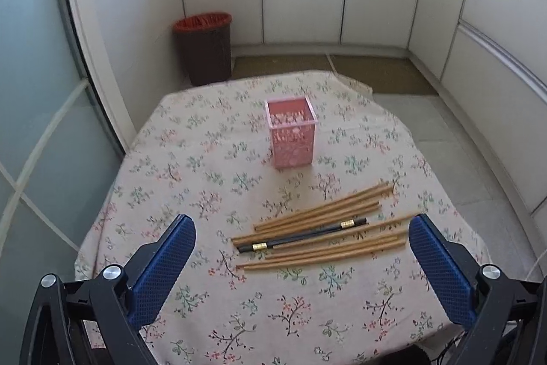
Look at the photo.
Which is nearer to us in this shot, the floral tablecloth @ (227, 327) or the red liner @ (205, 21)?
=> The floral tablecloth is closer to the camera.
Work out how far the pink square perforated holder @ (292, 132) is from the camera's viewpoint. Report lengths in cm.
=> Approximately 41.6 cm.
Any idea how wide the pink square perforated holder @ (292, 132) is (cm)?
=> It's about 7.2 cm across.
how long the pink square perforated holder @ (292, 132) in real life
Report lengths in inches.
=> Probably 4.8 in.
